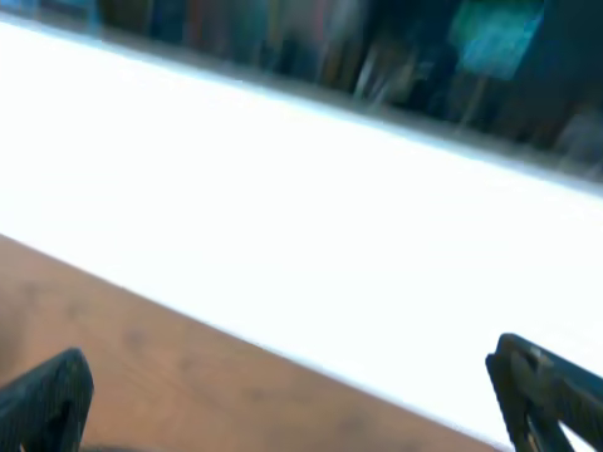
[request] Depth check: which is nearer the camera, the surface at (353, 165) or the surface at (305, 339)?
[reply] the surface at (353, 165)
[request] How far away does the surface at (470, 59) sit from the point where this was shot?
[reply] 518 mm
[request] From the viewpoint of this shot, is the surface at (304, 384) under 300 mm away? (Y/N)
[reply] N
[request] Find the real distance, not the image one, between the surface at (451, 162) and the surface at (470, 59).
[reply] 132 mm
[request] Report the depth value at the surface at (476, 342).
[reply] 582 mm
